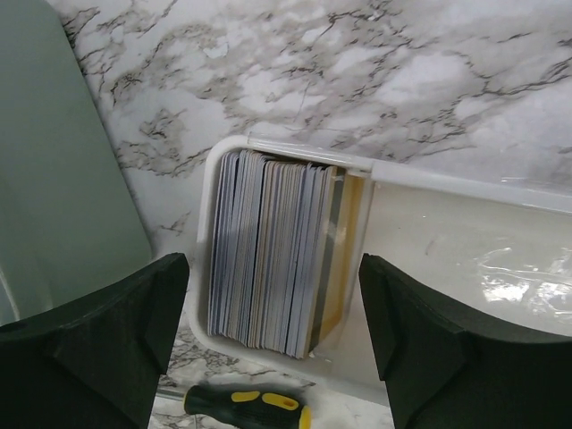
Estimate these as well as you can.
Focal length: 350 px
Operator: Is the screwdriver to the gripper's left or to its right? Reply in plain English.
Robot: left
Operator: How far do I need to slide sideways to line up with the box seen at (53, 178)? A rough figure will do. Reply in plain English.
Robot: 0.11 m left, roughly.
Operator: Pick whichever of the tray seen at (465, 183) and the cards is closer to the fingertips. Reply in plain English.
Robot: the cards
